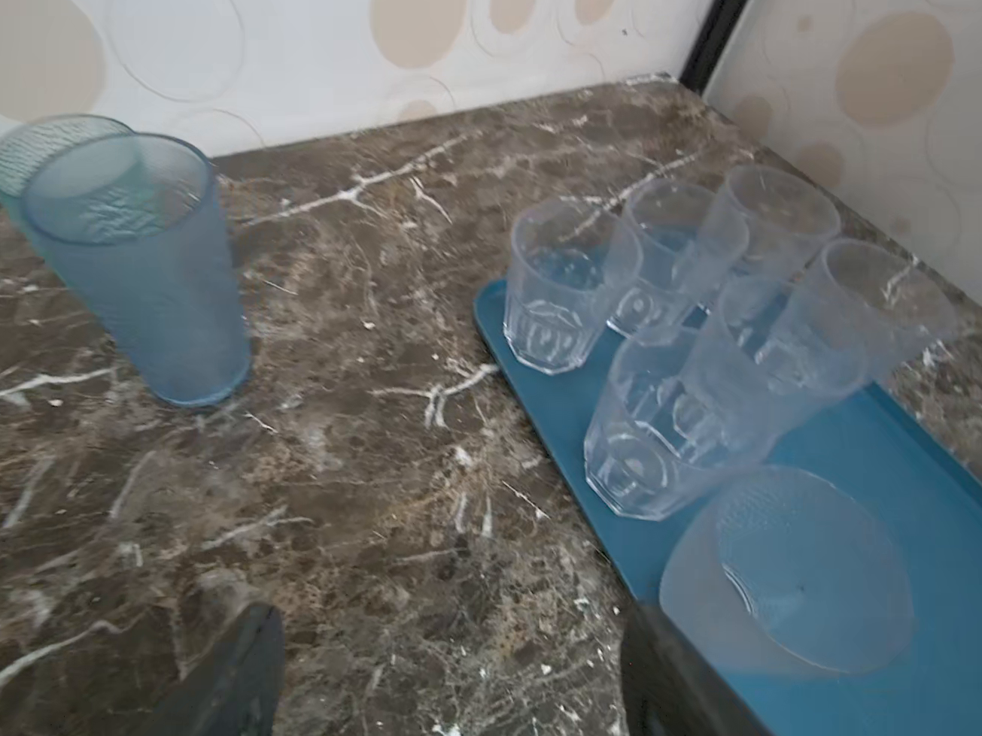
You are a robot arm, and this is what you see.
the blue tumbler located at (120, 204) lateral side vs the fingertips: left
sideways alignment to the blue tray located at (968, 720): 11 inches right
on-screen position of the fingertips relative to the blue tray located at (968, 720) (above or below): above
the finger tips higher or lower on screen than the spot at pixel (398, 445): lower
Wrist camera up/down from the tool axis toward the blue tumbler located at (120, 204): up
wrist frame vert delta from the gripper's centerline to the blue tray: 8 inches down
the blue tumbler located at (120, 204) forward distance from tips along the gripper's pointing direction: 9 inches
